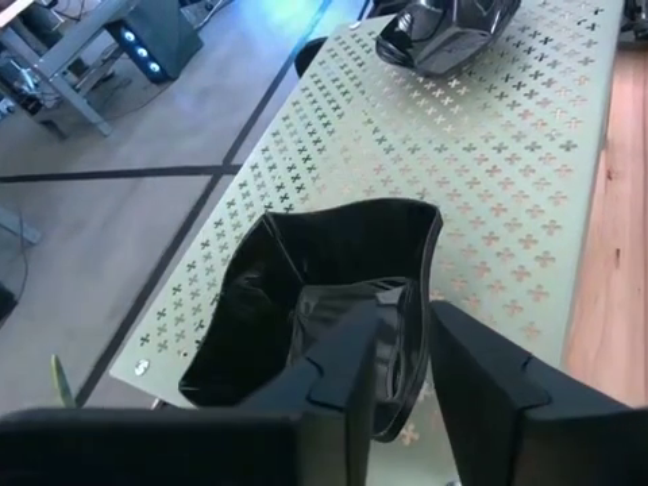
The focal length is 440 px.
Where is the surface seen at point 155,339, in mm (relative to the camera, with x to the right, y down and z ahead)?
(-91, 53, 246)

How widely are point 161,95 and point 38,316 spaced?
1.857 meters

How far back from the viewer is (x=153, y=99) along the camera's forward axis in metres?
3.425

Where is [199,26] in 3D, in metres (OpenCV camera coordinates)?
(-1.090, -1.910, 3.967)

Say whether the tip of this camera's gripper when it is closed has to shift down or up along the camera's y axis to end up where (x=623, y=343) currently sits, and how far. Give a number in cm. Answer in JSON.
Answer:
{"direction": "down", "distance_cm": 4.3}

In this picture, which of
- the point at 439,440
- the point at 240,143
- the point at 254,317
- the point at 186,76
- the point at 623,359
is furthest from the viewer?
the point at 186,76

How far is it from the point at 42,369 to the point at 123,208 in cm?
93.7

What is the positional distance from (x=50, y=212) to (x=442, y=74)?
327.0cm

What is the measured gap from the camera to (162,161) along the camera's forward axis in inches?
107.24

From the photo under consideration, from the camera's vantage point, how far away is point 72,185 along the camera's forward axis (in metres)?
3.084

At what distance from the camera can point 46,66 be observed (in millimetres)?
3150

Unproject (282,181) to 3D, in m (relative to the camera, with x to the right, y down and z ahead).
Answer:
(-0.025, -0.039, 0.280)

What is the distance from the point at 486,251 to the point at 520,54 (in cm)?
14.2

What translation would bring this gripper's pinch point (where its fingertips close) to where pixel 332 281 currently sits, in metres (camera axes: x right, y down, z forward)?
(-0.016, -0.004, 0.077)

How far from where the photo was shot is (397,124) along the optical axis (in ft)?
0.865

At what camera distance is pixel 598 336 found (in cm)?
26.5

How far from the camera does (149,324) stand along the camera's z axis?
0.840ft

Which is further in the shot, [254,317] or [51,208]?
[51,208]

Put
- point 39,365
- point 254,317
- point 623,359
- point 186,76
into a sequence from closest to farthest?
point 254,317
point 623,359
point 39,365
point 186,76

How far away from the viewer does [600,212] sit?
31.4 cm

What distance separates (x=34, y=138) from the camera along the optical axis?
3996 millimetres

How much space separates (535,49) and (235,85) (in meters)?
2.929

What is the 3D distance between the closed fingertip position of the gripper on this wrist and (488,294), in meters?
0.079

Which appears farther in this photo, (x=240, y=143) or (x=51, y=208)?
(x=51, y=208)

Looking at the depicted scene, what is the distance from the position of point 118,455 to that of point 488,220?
18.3cm

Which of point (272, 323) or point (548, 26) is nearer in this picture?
point (272, 323)

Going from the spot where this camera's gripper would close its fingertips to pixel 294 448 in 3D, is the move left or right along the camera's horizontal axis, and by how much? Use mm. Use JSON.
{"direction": "left", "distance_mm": 23}
